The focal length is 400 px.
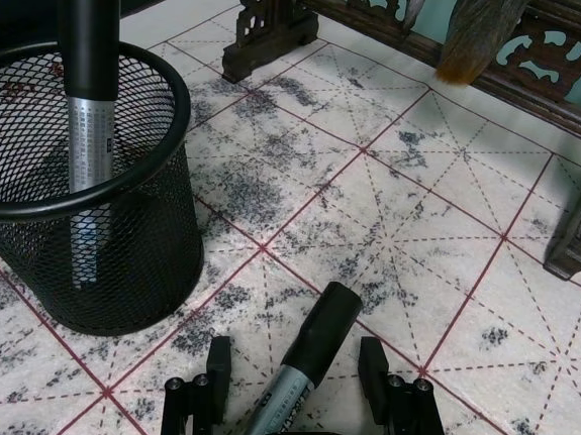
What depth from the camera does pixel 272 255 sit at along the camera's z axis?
8.50 inches

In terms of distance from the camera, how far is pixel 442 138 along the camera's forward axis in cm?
28.7

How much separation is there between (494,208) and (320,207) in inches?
4.31

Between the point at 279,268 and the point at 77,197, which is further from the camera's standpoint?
the point at 279,268

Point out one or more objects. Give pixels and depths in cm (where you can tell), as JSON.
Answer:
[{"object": "marker", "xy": [310, 352], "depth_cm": 17.0}, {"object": "black mesh pen holder", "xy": [108, 246]}]

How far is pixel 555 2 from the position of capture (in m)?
0.20

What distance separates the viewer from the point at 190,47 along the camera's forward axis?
0.33 m

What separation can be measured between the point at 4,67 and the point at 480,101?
0.31 meters

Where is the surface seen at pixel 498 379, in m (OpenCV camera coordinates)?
(0.097, 0.076, 0.185)

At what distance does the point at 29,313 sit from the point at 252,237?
0.377 feet

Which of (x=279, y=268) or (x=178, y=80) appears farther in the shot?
(x=279, y=268)

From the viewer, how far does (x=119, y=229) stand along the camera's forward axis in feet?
0.43

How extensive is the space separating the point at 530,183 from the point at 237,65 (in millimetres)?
222

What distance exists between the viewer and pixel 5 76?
0.15 m

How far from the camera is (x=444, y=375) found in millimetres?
184

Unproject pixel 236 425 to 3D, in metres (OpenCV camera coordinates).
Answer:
(-0.023, 0.088, 0.164)

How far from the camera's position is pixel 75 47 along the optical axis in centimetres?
13.7

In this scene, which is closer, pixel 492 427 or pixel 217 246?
pixel 492 427
